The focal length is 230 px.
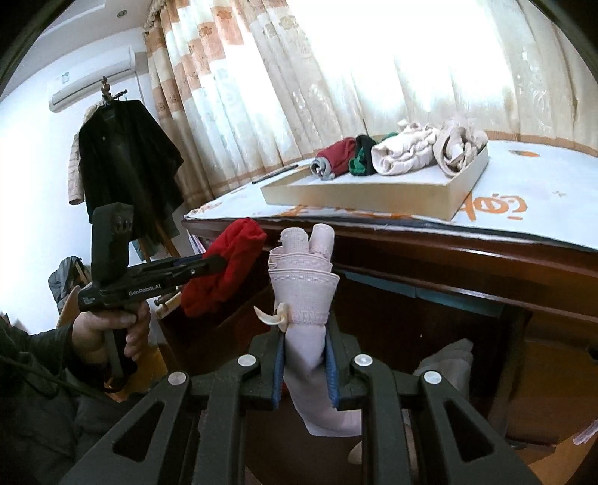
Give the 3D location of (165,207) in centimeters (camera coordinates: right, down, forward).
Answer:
(-81.6, -29.6, 118.1)

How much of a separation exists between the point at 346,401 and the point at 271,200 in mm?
322

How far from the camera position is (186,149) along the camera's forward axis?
4.503ft

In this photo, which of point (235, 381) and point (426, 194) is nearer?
point (235, 381)

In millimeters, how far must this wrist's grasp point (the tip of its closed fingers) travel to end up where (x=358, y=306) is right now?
208

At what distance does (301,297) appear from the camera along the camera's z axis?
9.3 centimetres

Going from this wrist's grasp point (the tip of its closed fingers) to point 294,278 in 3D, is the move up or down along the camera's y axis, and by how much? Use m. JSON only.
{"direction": "up", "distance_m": 0.027}

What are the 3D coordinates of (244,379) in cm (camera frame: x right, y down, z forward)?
(-1.9, 4.2, 6.9)

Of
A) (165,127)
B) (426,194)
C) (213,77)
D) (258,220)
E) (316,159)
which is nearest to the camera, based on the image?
(426,194)

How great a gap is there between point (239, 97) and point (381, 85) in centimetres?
66.1

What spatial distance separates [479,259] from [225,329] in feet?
1.20

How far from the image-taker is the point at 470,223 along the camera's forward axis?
12.7 cm

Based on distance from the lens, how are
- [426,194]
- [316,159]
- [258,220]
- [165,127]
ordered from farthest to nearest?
[165,127]
[316,159]
[258,220]
[426,194]

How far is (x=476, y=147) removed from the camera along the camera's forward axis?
22.3 cm

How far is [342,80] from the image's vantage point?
1.854 feet

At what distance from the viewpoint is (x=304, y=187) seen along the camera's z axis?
0.27 meters

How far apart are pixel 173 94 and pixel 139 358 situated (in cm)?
176.2

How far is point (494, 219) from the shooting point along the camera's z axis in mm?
121

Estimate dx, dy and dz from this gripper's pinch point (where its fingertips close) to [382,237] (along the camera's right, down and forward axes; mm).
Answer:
(63, -52, 46)

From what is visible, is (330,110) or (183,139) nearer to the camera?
(330,110)

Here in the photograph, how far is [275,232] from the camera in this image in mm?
277

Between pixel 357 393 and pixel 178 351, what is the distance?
27.2cm

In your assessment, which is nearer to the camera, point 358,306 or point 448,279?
point 448,279

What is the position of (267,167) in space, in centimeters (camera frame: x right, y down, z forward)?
(-16.0, -41.3, 99.6)

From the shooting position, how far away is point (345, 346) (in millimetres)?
86

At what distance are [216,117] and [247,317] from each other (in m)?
1.13

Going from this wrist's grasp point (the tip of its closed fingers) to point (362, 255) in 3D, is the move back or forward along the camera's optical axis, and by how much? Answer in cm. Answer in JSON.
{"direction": "forward", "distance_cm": 7.7}
